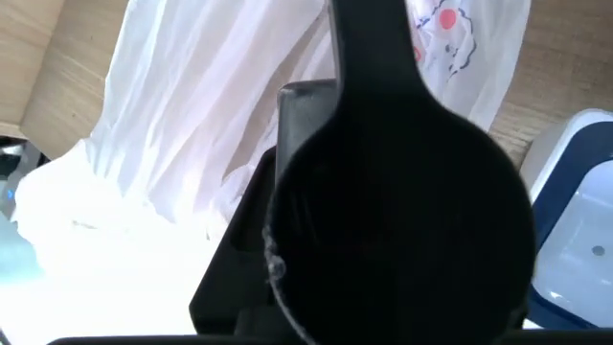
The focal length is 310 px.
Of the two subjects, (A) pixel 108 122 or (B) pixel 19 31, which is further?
(B) pixel 19 31

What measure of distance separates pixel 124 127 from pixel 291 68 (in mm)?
130

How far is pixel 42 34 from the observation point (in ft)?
1.351

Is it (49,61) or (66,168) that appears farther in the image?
(49,61)

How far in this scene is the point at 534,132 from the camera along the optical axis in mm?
180

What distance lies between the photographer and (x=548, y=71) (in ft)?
0.602

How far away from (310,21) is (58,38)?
370 millimetres

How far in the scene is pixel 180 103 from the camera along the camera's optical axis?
0.769 ft

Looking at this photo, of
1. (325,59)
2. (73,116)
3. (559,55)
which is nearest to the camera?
(559,55)

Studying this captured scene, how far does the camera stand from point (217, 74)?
0.239 meters

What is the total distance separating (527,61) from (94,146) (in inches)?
11.52

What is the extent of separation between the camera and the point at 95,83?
355mm

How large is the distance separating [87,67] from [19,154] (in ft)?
4.482

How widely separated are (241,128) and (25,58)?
1.223ft

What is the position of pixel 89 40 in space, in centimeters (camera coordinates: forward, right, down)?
(37.4, -26.0, -15.3)

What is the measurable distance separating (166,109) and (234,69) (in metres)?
0.059

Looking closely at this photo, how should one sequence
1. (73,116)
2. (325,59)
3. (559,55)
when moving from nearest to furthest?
1. (559,55)
2. (325,59)
3. (73,116)

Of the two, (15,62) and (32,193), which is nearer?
(32,193)

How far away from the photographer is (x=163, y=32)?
214mm

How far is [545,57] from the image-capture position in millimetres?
186

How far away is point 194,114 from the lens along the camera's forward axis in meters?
0.242

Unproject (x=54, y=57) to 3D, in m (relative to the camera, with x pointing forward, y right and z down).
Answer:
(0.402, -0.326, -0.144)

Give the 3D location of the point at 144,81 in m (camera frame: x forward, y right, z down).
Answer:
(0.215, -0.111, -0.060)
